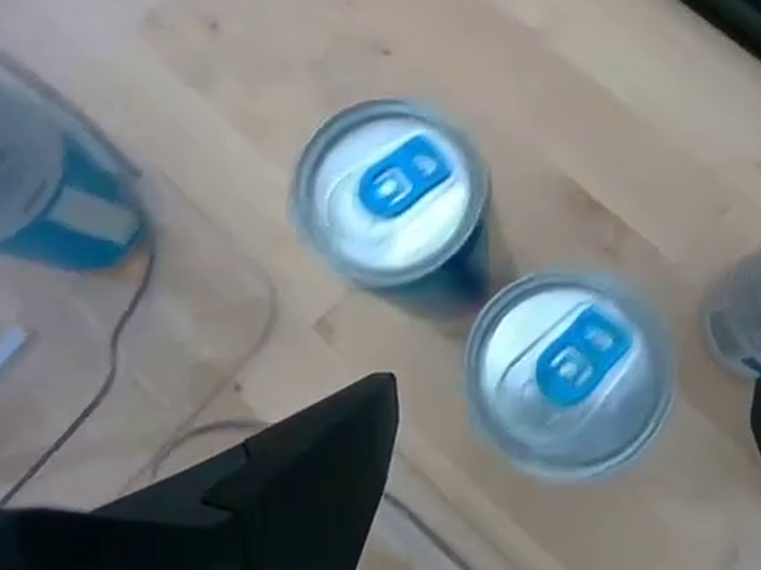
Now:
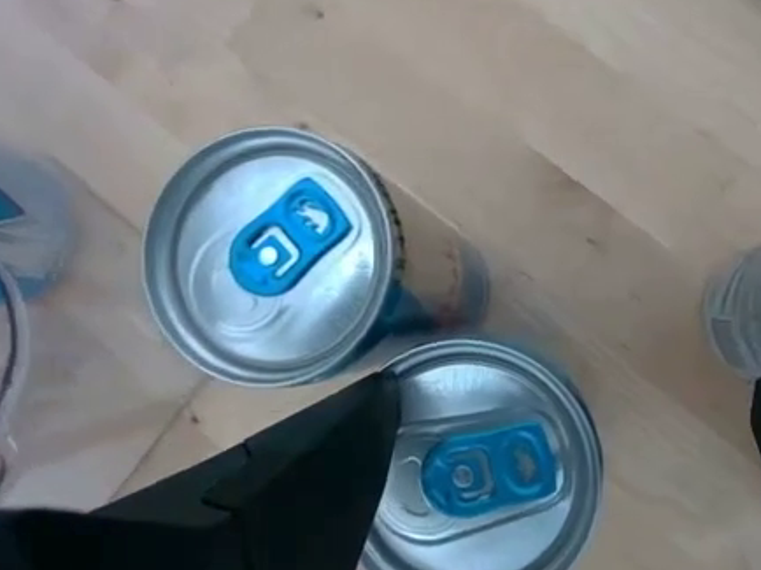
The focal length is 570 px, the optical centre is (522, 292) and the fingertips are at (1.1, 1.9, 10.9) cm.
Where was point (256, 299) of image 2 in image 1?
[375, 219]
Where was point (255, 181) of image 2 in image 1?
[382, 134]
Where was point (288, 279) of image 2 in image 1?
[401, 206]
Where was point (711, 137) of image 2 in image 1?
[711, 171]
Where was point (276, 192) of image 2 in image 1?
[398, 142]
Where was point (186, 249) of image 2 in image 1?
[324, 179]
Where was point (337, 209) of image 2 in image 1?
[442, 159]
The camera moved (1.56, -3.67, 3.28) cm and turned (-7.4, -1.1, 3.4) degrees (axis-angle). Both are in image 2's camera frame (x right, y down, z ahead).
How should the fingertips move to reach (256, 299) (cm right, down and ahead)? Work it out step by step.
Same point in image 1: (375, 219)
Lens distortion: small
Corrected for the turn = (375, 219) rotated by (7.4, 1.1, -3.4) degrees = (377, 152)
Shift in y = 152 - 299 = -147 px
Pixels from centre = 152 - 292 = -140 px
Depth = (focal length * move down - pixels from centre * move ahead) / shift = (570 * (-3.67) - (-140) * 3.28) / (-147) = (-2091.9 - (-459.2)) / (-147) = -1632.7 / (-147) = 11.1 cm
Right of the camera = (x - centre x) * depth / focal length = (256 - 522) * 11.1 / 570 = -5.2 cm
Down from the camera = (y - centre y) * depth / focal length = (299 - 292) * 11.1 / 570 = 0.1 cm
From the fingertips = (right, down, depth) - fingertips = (-5.2, 0.1, 11.1) - (1.1, 1.9, 10.9) = (-6.3, -1.8, 0.2) cm
Between the fingers? no
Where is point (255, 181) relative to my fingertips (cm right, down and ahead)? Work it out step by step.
Same point in image 1: (382, 134)
Lens distortion: small
Corrected for the turn = (382, 134) rotated by (7.4, 1.1, -3.4) degrees = (376, 61)
Shift in x = 376 - 255 = 121 px
Pixels from centre = 376 - 522 = -146 px
Depth = (focal length * move right - pixels from centre * move ahead) / shift = (570 * 1.56 - (-146) * 3.28) / 121 = (889.2 - (-478.88)) / 121 = 1368.08 / 121 = 11.3 cm
Right of the camera = (x - centre x) * depth / focal length = (255 - 522) * 11.3 / 570 = -5.3 cm
Down from the camera = (y - centre y) * depth / focal length = (181 - 292) * 11.3 / 570 = -2.2 cm
From the fingertips = (right, down, depth) - fingertips = (-5.3, -2.2, 11.3) - (1.1, 1.9, 10.9) = (-6.4, -4.1, 0.4) cm
Between the fingers? no
